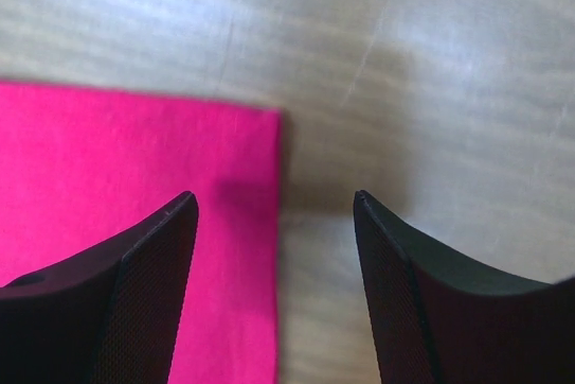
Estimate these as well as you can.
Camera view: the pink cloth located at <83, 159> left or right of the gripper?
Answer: The pink cloth located at <83, 159>? left.
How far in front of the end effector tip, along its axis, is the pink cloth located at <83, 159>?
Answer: Approx. 2.4 cm.
